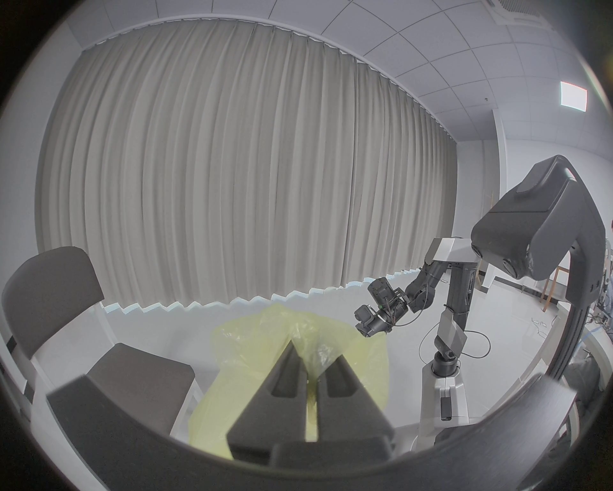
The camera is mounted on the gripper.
Compared with point (360, 252), is point (219, 157) farther from the camera? Write 1 for yes and 0 for no.

0

Distance of point (314, 206) relative to point (374, 197)? No need to be exact. Tell me briefly.

approx 0.8 m

Tell me how far into the scene point (314, 206) sits, measured from the camera. No need to be exact. Tell me briefly.

Its depth is about 1.5 m.

I'm trying to tell which is farther from the camera, point (177, 197) or point (374, 197). Tell me briefly.

Point (374, 197).

Find the distance between point (281, 268) and the camera. No need to be exact. Tell me briefly.

Close to 1.5 m.

does the camera sit more than 2.4 m from point (284, 232)
Write 1 for yes and 0 for no.

0

